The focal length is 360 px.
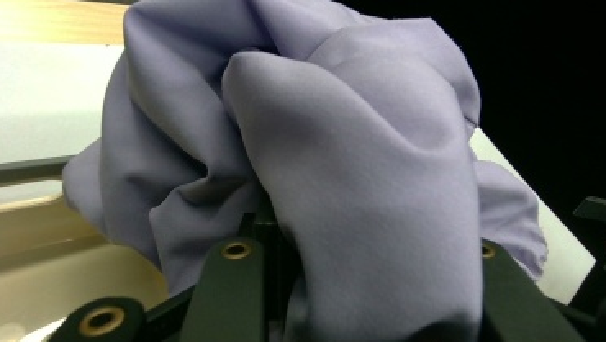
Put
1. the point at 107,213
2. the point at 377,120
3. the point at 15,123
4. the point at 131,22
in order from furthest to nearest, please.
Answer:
the point at 15,123 → the point at 107,213 → the point at 131,22 → the point at 377,120

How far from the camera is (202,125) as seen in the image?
0.096 metres

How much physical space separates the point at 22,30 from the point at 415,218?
464mm

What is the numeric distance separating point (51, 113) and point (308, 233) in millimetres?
329

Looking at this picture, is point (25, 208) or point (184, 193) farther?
point (25, 208)

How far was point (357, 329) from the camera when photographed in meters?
0.062

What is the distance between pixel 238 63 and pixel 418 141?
0.139 feet

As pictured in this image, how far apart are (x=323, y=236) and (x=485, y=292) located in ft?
0.101

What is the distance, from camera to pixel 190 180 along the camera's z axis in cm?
10.7

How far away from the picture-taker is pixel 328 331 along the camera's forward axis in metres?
0.064

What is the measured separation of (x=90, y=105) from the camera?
32.8 cm

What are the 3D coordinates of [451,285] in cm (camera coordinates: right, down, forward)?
(2.4, 1.9, 5.8)

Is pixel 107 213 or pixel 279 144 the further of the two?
pixel 107 213

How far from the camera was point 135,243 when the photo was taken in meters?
0.119

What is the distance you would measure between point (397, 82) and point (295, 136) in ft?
0.076

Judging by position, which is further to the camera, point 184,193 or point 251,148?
point 184,193

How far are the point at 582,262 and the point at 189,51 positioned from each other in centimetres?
69.8

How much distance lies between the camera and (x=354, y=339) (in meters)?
0.062

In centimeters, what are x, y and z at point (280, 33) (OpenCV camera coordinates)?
(-0.6, -3.5, 9.1)

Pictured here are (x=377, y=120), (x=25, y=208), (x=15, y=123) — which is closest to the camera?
(x=377, y=120)

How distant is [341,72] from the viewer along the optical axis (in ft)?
0.246

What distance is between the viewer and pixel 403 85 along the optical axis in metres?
0.070

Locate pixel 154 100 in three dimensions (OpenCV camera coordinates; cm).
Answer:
(-4.0, -1.9, 9.5)
